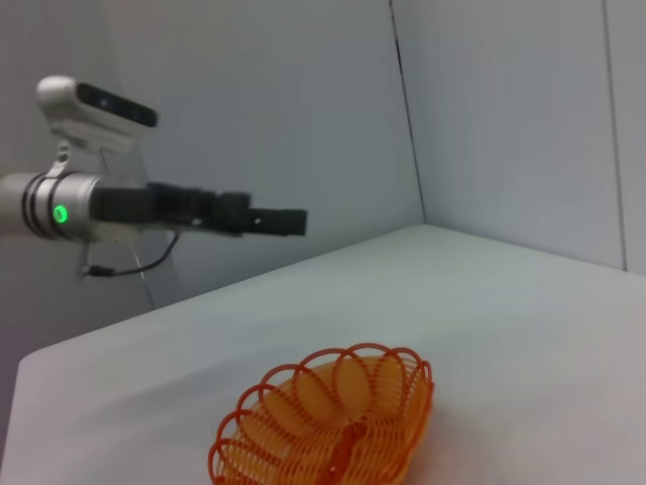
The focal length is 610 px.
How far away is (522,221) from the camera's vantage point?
0.740 meters

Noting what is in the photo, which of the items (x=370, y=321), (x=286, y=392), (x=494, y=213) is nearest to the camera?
(x=286, y=392)

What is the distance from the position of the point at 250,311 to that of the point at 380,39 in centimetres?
44.3

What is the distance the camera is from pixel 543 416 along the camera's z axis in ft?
1.360

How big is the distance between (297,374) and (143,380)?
0.716 ft

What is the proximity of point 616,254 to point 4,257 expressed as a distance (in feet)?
2.871

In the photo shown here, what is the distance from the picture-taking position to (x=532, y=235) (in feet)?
2.393

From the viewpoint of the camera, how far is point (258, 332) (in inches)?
26.18

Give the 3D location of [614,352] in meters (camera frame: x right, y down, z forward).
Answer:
(0.218, 0.083, 0.473)

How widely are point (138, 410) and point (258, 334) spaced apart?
152 mm

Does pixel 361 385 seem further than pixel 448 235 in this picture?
No

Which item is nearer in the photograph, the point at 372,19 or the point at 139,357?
the point at 139,357

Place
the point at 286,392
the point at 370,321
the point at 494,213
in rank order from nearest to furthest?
the point at 286,392
the point at 370,321
the point at 494,213

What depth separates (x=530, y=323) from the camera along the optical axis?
1.799 feet

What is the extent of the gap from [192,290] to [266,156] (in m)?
0.220

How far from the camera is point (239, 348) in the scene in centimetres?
63.6

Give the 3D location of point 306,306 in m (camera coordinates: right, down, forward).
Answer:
(-0.028, 0.073, 0.714)

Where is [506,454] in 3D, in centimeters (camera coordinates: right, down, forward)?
(11.0, 13.2, 38.6)

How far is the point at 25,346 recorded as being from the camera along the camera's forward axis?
3.310 feet

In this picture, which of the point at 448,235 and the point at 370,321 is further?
the point at 448,235

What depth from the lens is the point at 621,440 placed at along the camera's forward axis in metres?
0.377

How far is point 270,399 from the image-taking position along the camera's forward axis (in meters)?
0.446

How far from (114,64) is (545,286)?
0.590 m
